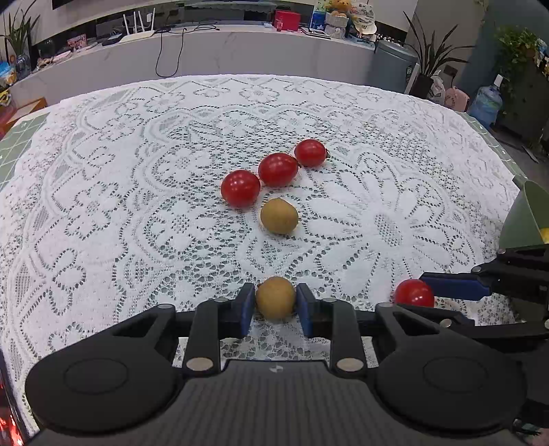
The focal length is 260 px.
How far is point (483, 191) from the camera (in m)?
0.293
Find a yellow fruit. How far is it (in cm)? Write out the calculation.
Position in the image: (275, 294)
Endpoints: (275, 276), (275, 319)
Size in the image = 319 - 276 = 43 px
Real size ≈ 2.6 cm
Distance = focal length * real size / size in the image = 260 * 2.6 / 43 = 15.7 cm
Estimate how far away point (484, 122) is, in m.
1.593
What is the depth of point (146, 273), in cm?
16.6
